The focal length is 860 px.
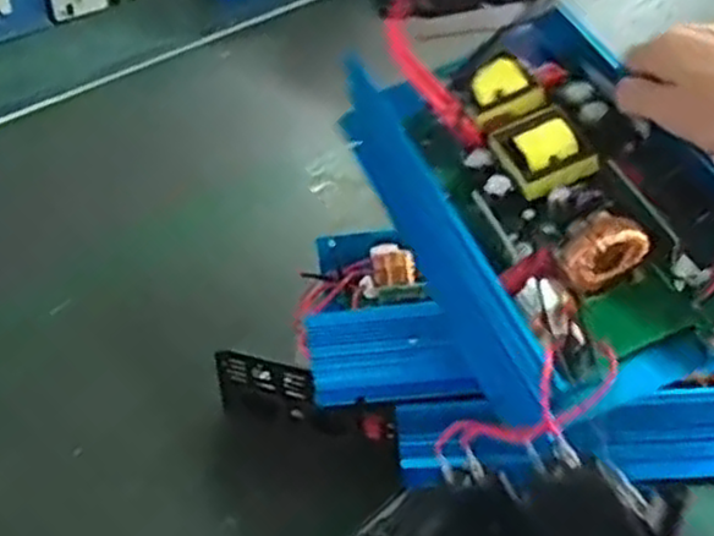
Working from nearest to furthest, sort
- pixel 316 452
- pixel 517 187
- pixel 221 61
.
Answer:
pixel 517 187 < pixel 316 452 < pixel 221 61

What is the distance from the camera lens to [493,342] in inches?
17.72

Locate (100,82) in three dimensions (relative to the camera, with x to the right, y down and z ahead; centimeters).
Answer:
(-37.4, -27.0, 121.4)

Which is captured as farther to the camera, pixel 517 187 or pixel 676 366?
pixel 517 187

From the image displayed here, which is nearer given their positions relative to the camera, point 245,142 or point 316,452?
point 316,452

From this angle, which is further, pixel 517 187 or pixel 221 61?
pixel 221 61

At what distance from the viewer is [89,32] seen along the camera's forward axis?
1.388 m

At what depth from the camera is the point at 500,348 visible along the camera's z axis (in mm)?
444

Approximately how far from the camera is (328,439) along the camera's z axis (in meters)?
0.621

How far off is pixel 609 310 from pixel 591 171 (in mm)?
81

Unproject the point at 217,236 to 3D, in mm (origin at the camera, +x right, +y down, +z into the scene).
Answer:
(-218, -49, 1309)

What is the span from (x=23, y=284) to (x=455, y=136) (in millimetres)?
898

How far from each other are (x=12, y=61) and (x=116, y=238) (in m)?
0.321

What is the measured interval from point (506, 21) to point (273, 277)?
2.747 ft

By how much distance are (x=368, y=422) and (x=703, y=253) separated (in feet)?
0.794

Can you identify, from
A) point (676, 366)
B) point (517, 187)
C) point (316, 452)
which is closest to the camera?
point (676, 366)

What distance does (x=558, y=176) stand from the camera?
47.9 cm

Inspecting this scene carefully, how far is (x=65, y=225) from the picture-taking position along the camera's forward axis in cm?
123.9

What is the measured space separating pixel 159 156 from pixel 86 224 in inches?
5.88

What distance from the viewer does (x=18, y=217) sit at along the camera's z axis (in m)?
1.207

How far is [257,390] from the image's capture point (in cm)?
62.6

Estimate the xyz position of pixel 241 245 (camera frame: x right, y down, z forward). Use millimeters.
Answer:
(-181, -36, 1317)

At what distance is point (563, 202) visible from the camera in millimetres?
467
